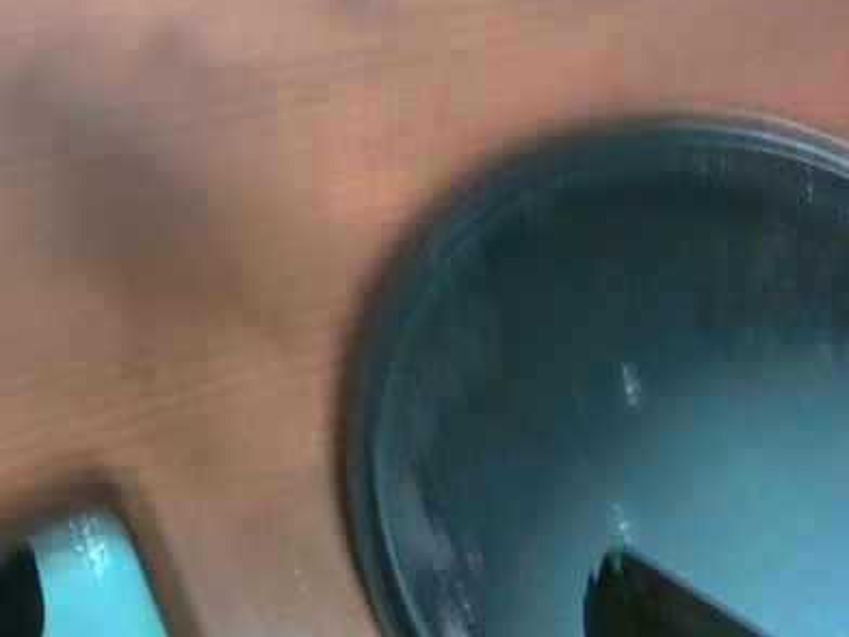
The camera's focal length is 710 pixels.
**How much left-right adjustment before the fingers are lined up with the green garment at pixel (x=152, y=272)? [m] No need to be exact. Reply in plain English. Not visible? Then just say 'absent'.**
absent

